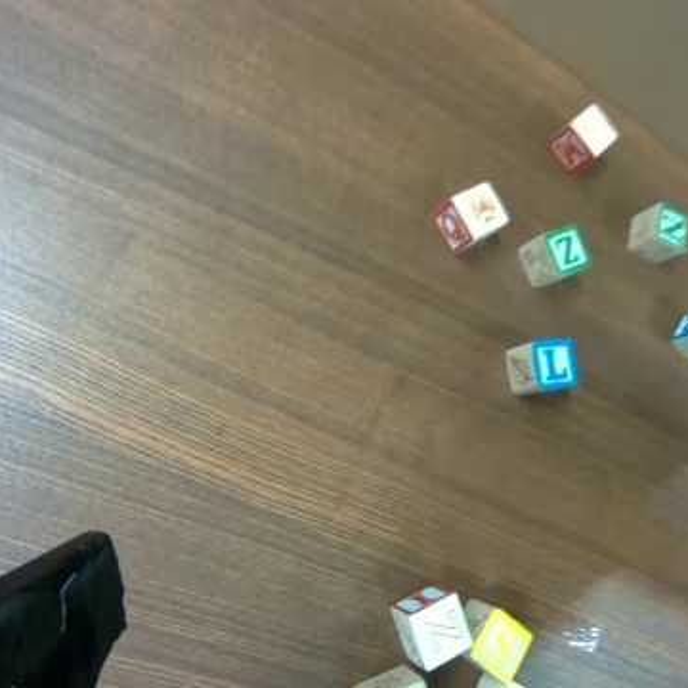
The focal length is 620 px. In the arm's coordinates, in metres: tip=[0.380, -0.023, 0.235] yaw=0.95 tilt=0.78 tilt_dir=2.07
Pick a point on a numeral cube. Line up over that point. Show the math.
Numeral cube: at (473, 213)
Spot straight below the gripper: (231, 512)
Gap right in the image ≈ 0.127 m
Gap up in the image ≈ 0.180 m
Image right, in the arm's axes = (cos(yaw), sin(yaw)) = (cos(0.95), sin(0.95)) = (0.582, 0.813)
Image up, in the arm's axes = (-sin(yaw), cos(yaw)) = (-0.813, 0.582)
Move = gap right · image right + gap up · image up = 0.127 · (0.582, 0.813) + 0.180 · (-0.813, 0.582) = (-0.072, 0.208) m
Goal = tip + move = (0.380, -0.023) + (-0.072, 0.208) = (0.308, 0.185) m
Distance to move = √((-0.072)² + 0.208²) = 0.220 m
Lined up before the move (within 0.02 m)? 0.220 ≥ 0.02, so no
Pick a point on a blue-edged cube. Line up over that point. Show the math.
Blue-edged cube: at (541, 362)
Spot straight below the gripper: (231, 512)
Gap right in the image ≈ 0.173 m
Gap up in the image ≈ 0.089 m
Image right, in the arm's axes = (cos(yaw), sin(yaw)) = (cos(0.95), sin(0.95)) = (0.582, 0.813)
Image up, in the arm's axes = (-sin(yaw), cos(yaw)) = (-0.813, 0.582)
Move = gap right · image right + gap up · image up = 0.173 · (0.582, 0.813) + 0.089 · (-0.813, 0.582) = (0.028, 0.192) m
Goal = tip + move = (0.380, -0.023) + (0.028, 0.192) = (0.408, 0.169) m
Distance to move = √(0.028² + 0.192²) = 0.194 m
Lined up before the move (within 0.02 m)? 0.194 ≥ 0.02, so no
